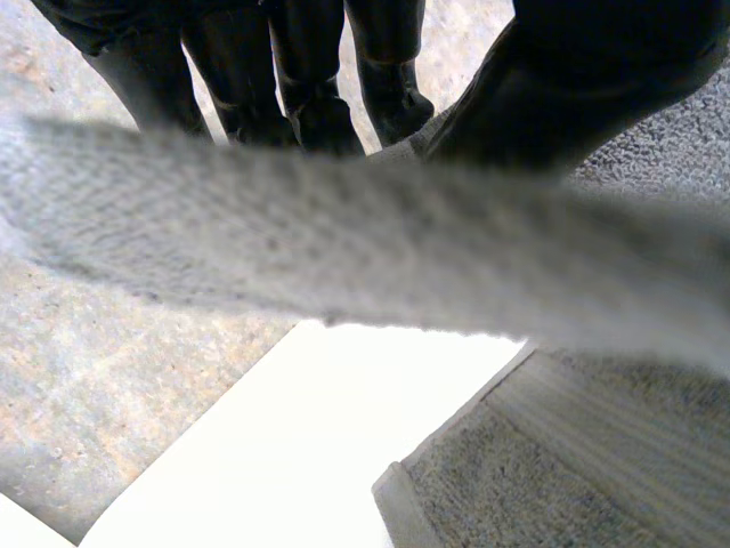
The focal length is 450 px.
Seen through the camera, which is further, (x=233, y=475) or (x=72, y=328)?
(x=72, y=328)

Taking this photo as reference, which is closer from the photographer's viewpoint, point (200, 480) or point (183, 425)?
point (200, 480)

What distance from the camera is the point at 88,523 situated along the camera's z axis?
0.499 meters

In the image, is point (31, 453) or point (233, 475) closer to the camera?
point (233, 475)

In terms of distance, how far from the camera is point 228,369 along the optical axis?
21.59 inches

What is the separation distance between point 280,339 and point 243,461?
0.702 ft

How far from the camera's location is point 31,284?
473mm

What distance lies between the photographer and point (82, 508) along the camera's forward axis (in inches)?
19.61

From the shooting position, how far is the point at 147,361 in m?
0.517

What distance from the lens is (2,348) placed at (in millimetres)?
467

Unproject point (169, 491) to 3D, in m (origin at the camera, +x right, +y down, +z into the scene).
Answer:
(-0.187, 0.203, 0.422)

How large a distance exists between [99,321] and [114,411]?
10.5 cm

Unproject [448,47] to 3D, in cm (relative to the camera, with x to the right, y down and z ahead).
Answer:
(11.9, -33.2, 64.1)

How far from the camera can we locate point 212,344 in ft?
1.775

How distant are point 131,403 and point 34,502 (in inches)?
5.37

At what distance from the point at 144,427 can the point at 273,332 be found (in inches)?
7.18

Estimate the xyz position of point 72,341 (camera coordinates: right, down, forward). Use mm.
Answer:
(-323, 71, 489)

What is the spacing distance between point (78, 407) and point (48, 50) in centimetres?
38.5

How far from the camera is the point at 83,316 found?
49.2 cm

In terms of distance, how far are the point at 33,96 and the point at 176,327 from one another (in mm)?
285

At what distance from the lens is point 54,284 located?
48.0cm
